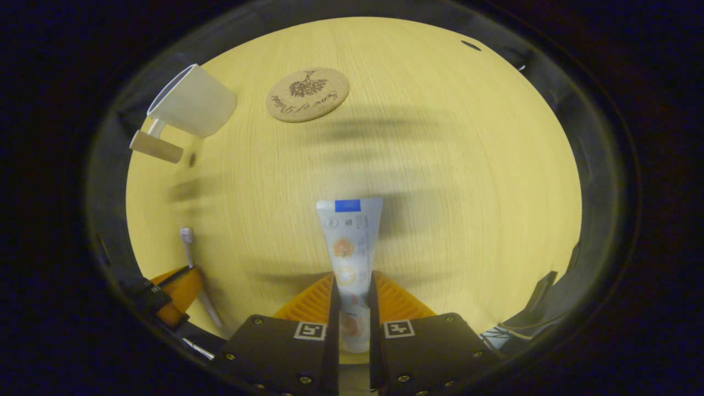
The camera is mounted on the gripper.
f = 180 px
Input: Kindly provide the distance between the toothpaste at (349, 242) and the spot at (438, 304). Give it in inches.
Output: 5.0 inches
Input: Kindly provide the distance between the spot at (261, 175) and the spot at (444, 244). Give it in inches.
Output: 7.2 inches
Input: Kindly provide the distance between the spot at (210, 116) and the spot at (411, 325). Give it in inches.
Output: 10.6 inches
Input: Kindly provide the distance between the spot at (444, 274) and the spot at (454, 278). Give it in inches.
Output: 0.5 inches
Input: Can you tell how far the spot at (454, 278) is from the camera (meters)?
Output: 0.143 meters
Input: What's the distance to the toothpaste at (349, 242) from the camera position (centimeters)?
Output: 10.8 centimeters
